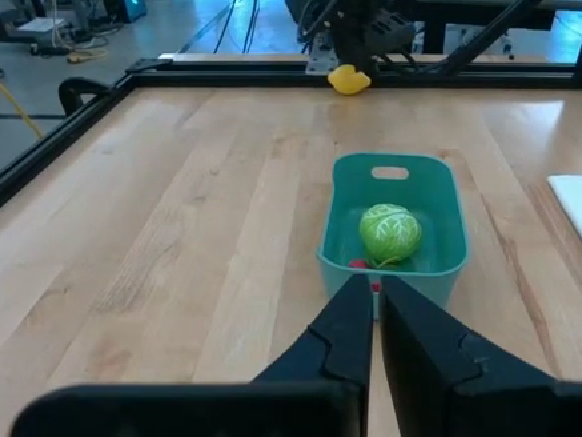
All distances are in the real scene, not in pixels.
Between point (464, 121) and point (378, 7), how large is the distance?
0.181 metres

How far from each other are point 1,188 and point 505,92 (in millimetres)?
653

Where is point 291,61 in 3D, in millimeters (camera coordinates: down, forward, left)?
(-262, 728, -2)

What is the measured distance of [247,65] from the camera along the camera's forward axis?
0.728 metres

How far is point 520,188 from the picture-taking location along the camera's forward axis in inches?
16.48

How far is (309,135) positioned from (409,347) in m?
0.487

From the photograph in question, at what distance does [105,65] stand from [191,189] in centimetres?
339.5

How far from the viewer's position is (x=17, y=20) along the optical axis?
405.0 centimetres

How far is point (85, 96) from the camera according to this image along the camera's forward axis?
65.8 cm

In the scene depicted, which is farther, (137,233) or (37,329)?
(137,233)

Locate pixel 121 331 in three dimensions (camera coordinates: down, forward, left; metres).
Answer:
(0.079, 0.316, 0.118)

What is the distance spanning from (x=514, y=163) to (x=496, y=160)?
0.020 m

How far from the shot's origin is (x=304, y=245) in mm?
375

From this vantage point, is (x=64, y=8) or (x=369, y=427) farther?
(x=64, y=8)

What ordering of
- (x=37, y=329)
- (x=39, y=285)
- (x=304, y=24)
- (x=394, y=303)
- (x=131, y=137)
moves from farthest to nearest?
(x=131, y=137)
(x=304, y=24)
(x=39, y=285)
(x=37, y=329)
(x=394, y=303)

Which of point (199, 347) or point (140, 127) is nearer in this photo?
point (199, 347)

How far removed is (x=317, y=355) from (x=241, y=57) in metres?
0.769

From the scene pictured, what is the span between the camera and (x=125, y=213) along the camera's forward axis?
0.433m

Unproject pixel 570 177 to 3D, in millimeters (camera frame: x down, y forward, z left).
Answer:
(-42, 416, -289)

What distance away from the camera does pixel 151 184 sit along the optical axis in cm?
47.4

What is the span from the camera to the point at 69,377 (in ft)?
0.949

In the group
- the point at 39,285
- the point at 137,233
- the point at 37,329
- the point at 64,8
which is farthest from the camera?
the point at 64,8

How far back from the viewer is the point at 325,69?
2.210 feet
